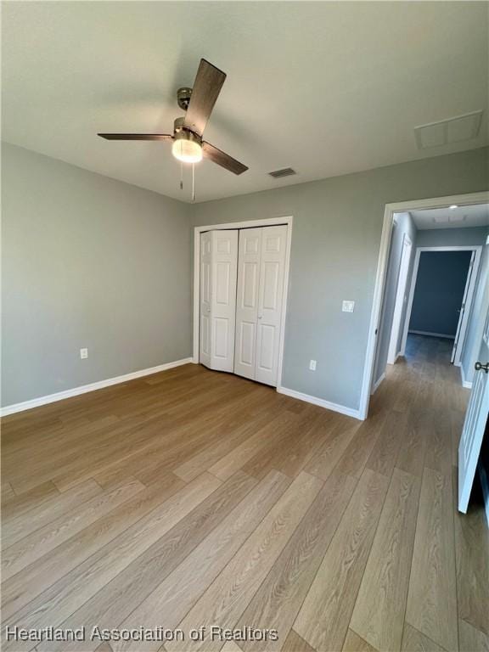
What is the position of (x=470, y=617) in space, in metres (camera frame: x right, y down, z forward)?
(1.00, 1.29, 1.11)

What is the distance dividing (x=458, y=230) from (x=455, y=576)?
575 cm

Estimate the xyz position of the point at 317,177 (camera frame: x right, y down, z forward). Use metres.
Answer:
(0.78, -1.58, 2.68)

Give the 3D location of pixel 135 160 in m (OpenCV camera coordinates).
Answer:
(-1.06, -1.61, 2.45)

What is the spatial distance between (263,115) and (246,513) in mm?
2601

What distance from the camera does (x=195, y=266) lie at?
12.9 feet

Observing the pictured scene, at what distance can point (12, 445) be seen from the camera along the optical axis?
2.07 m

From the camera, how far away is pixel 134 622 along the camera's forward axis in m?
1.05

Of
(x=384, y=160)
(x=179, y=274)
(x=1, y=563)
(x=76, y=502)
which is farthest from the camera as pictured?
(x=179, y=274)

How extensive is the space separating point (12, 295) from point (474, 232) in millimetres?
7146

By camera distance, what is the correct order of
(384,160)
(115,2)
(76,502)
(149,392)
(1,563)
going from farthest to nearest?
(149,392), (384,160), (76,502), (1,563), (115,2)

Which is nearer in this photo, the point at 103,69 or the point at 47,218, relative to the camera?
the point at 103,69

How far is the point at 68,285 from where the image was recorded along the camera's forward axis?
2.74m

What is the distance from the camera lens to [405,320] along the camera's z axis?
491cm

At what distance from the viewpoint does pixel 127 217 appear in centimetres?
313

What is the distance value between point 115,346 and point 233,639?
2.93 m

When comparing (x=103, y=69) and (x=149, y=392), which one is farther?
(x=149, y=392)

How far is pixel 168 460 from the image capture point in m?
1.98

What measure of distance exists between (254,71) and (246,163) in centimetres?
110

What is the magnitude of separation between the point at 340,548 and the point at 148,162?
3.37m

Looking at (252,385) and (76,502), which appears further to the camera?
(252,385)

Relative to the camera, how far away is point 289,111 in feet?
5.41

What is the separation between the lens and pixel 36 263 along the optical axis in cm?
250
